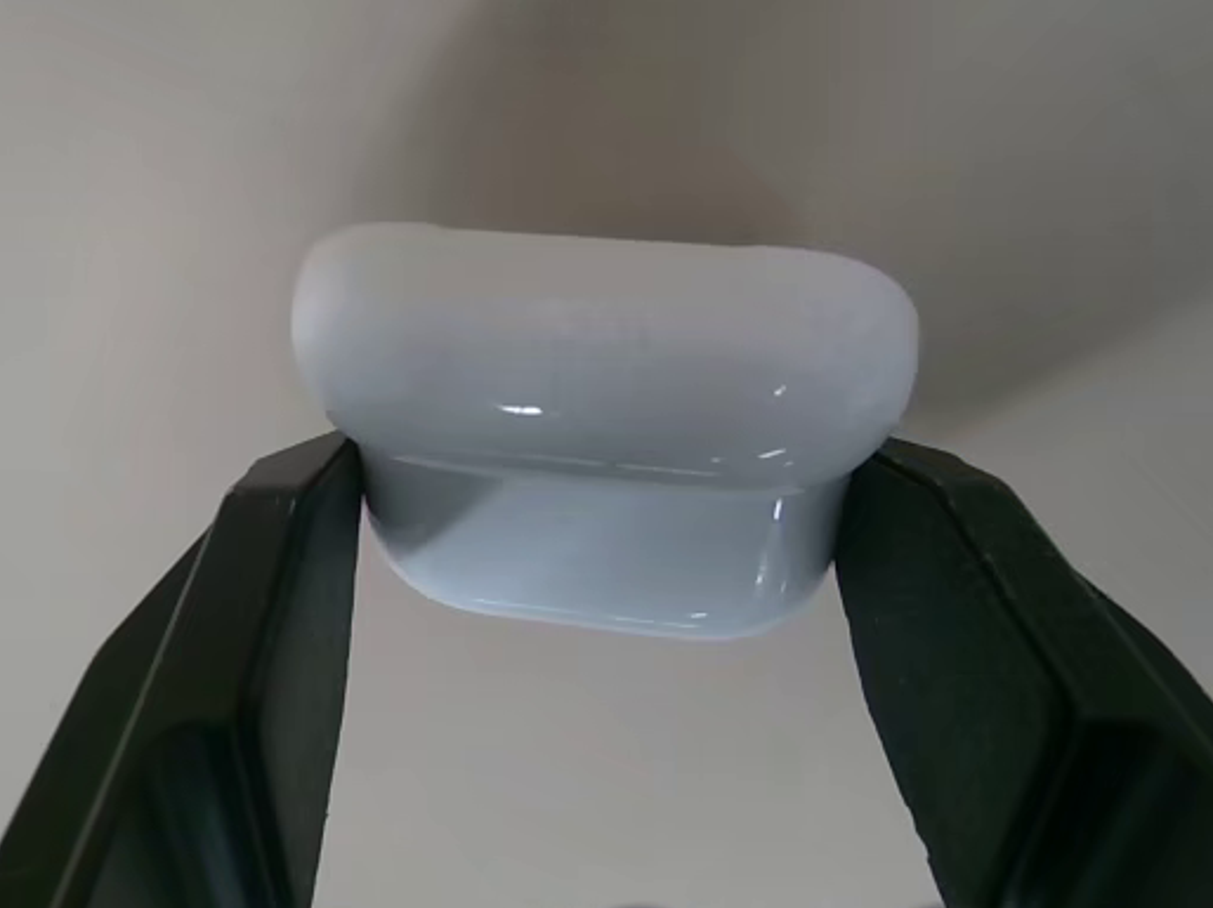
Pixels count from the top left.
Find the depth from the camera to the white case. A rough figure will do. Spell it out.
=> eight centimetres
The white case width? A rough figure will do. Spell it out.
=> five centimetres
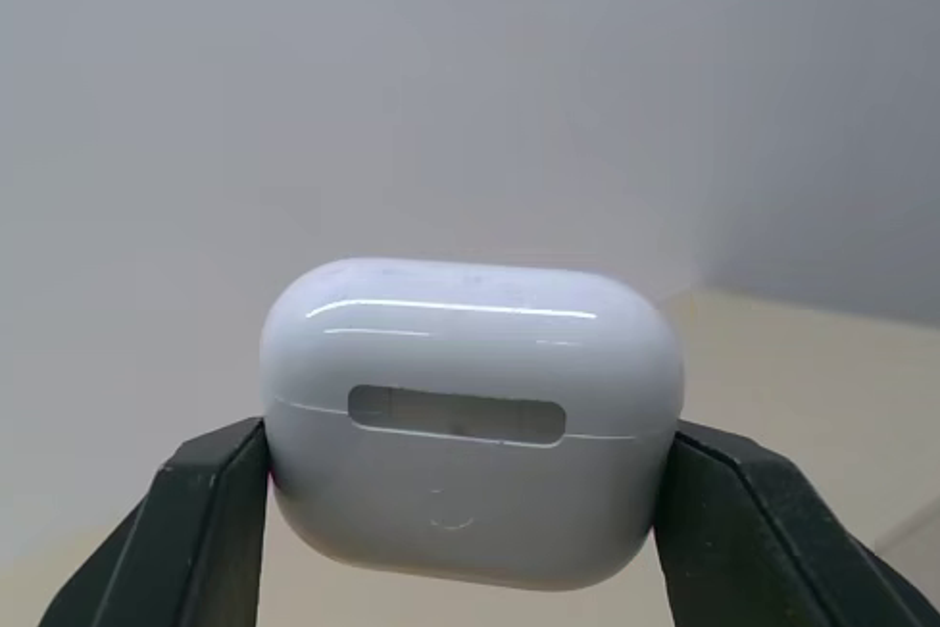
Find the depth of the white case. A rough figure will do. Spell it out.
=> nine centimetres
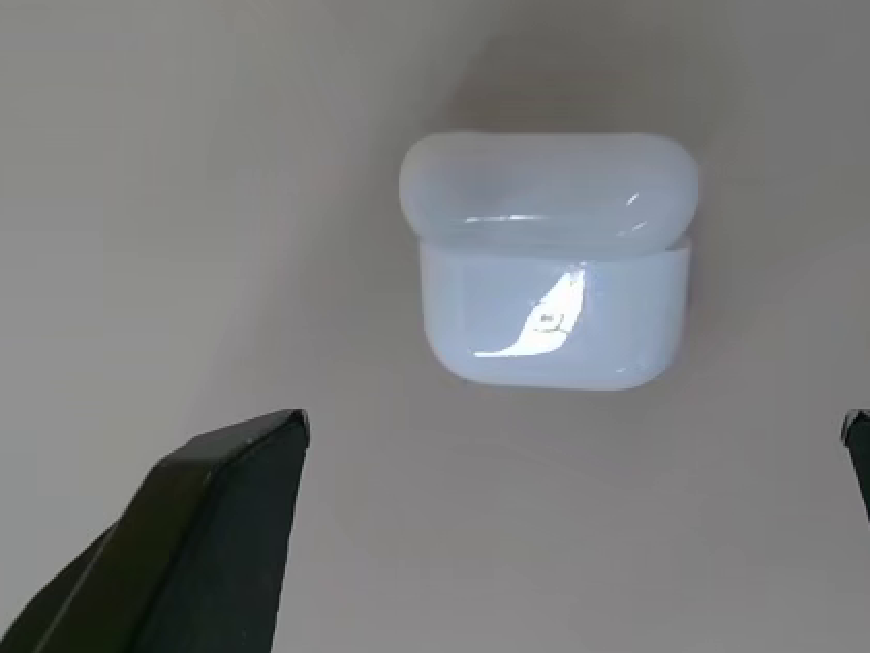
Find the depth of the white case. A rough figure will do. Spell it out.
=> thirteen centimetres
